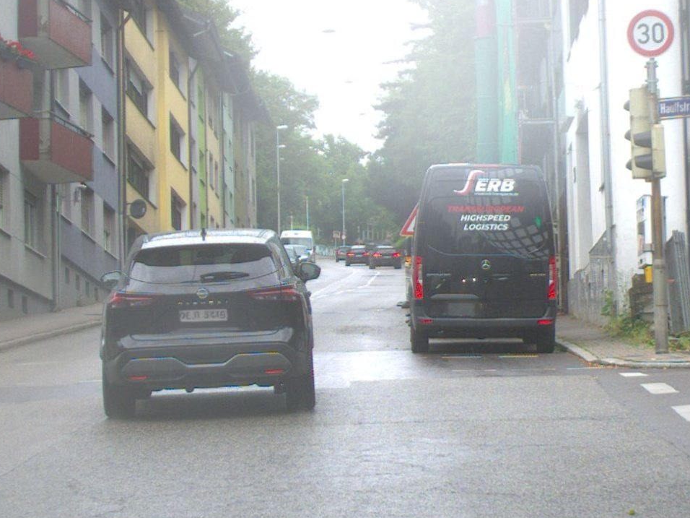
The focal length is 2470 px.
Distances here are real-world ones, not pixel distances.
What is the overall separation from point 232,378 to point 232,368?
8 cm

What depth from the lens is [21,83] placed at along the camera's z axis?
1876 inches

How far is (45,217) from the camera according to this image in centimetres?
5602

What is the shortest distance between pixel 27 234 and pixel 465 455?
122 feet

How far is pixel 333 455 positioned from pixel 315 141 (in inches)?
143

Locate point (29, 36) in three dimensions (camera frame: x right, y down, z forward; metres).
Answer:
(-6.96, -4.87, 54.60)

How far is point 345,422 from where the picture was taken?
20217 mm

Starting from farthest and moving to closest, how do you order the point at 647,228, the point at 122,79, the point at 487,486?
the point at 122,79, the point at 647,228, the point at 487,486

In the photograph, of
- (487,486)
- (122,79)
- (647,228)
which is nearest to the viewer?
(487,486)

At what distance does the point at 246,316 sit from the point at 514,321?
13.1m

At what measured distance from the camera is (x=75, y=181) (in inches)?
2335

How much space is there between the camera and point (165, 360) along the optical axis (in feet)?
66.5

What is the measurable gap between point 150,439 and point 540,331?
15178 mm

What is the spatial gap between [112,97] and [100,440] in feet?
169

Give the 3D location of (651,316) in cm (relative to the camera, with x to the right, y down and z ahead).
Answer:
(435, 80, 3509)

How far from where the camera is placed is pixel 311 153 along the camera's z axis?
2035 centimetres

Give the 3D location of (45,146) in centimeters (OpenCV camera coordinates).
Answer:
(-677, -252, 5581)

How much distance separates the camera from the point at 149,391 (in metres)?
20.4

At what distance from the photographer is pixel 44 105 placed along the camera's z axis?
49.0m

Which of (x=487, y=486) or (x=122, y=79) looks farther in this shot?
(x=122, y=79)

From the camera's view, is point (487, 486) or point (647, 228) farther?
point (647, 228)

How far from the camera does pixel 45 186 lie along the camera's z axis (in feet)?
184
